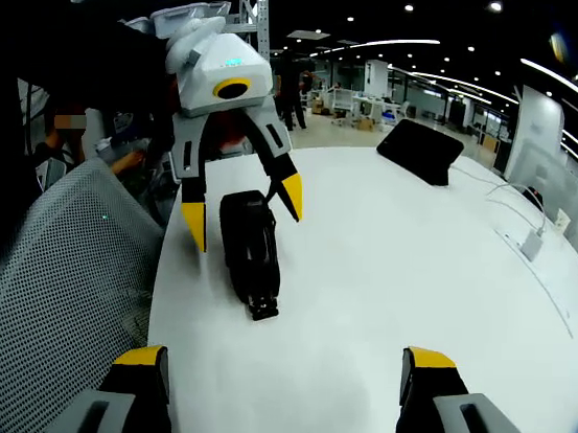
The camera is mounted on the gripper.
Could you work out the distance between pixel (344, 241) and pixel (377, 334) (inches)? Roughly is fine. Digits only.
5
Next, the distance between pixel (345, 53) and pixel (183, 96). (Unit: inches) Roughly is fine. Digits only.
254
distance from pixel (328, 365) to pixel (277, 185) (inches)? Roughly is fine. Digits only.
7
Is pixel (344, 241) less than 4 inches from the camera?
No
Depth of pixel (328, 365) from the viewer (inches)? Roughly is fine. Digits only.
6
